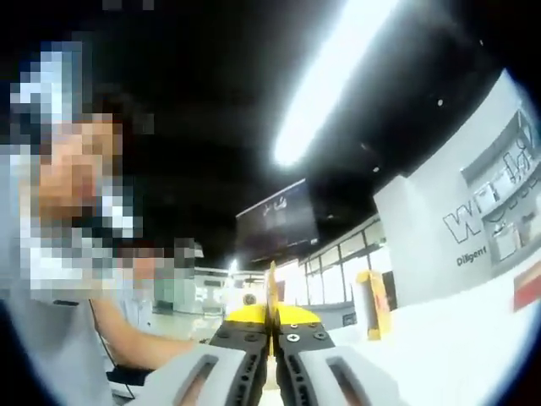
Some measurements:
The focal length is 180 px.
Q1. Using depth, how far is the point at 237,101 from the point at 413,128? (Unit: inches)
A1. 99.7 in

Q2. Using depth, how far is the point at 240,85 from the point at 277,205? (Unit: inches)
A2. 58.0 in

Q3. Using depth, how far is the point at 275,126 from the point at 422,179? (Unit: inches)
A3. 96.4 in

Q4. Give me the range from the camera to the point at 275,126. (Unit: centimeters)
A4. 193.9 cm

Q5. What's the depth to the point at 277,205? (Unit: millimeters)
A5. 1012 mm

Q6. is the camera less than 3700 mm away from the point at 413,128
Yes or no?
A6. yes

